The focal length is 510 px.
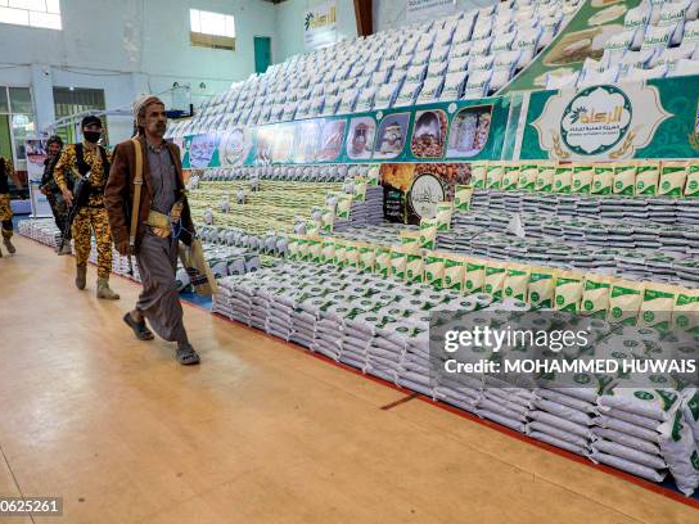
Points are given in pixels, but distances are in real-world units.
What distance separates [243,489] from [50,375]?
1.78 meters

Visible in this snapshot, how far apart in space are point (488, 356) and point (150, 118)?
2.27 meters

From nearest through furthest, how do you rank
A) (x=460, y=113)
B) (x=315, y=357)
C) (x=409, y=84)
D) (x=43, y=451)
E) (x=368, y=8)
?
(x=43, y=451) → (x=315, y=357) → (x=460, y=113) → (x=409, y=84) → (x=368, y=8)

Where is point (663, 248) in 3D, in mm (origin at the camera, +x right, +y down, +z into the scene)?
(1932, -83, 3121)

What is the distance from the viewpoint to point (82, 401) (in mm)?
2675

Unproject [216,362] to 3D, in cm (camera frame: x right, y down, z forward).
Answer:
(-82, 63, 319)

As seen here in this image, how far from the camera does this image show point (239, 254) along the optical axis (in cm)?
509

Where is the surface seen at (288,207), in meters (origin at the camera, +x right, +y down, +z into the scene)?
(-0.69, -0.62, 5.84)

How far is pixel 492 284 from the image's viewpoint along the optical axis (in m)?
3.14

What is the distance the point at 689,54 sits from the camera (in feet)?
13.8

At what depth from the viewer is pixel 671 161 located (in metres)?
3.55

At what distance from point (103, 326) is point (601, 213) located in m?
3.76

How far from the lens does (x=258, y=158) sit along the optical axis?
7779mm

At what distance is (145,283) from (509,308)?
218 cm

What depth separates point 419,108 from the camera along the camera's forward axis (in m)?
5.53

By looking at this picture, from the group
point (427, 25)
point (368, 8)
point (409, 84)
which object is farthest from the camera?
point (368, 8)

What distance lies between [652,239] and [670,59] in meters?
2.09

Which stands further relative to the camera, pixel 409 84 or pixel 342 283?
pixel 409 84

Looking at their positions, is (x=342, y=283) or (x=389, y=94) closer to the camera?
(x=342, y=283)

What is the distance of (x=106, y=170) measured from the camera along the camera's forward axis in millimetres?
4613

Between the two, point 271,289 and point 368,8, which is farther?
point 368,8

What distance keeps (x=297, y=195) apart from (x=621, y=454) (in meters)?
4.49

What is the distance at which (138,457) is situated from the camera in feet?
6.95
